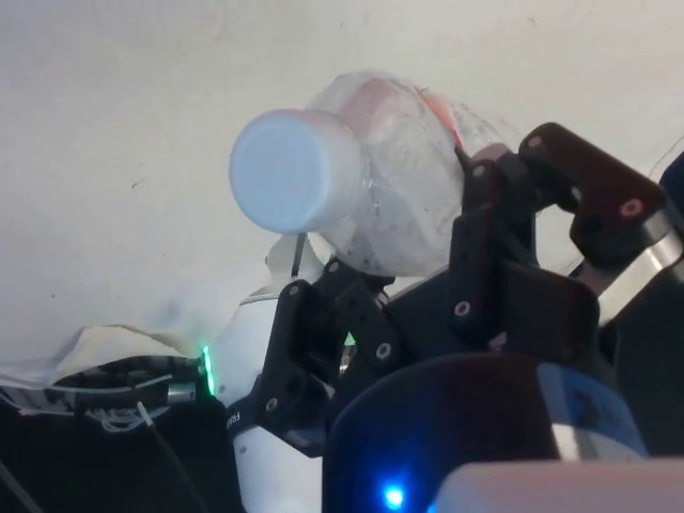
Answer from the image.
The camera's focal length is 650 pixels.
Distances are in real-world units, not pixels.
The direct distance between the spot at pixel (581,44) and the spot at pixel (73,412) works out to 0.844 meters.
For the spot at pixel (127,376) versus the spot at pixel (11,289), closer to the camera is the spot at pixel (11,289).
From where the picture was taken, the spot at pixel (581,44) is about 0.523 meters away.
From the viewpoint of this photo, the spot at pixel (245,487) is 0.726 meters away.
Measured from the camera, the spot at pixel (74,64) is 0.433 meters away.
Of the spot at pixel (66,217) and the spot at pixel (73,412), the shallower in depth is the spot at pixel (66,217).
The spot at pixel (74,64) lies at a distance from the spot at pixel (11,289) of about 0.319 meters.
